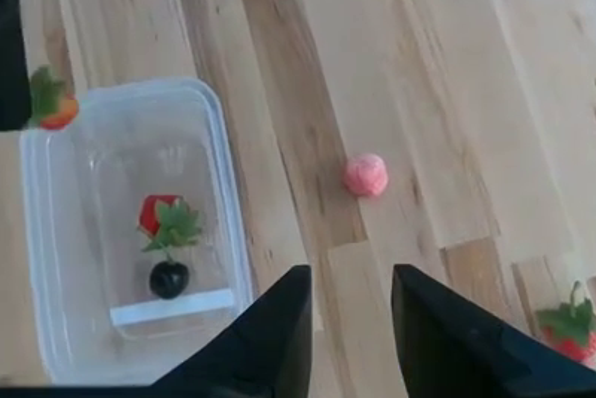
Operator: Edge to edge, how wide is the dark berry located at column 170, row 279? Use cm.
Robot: 2.5 cm
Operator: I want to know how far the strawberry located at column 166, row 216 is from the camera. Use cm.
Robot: 30.0 cm
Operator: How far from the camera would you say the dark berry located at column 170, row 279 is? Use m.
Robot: 0.308 m
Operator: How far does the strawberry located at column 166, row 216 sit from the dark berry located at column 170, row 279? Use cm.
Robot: 4.1 cm
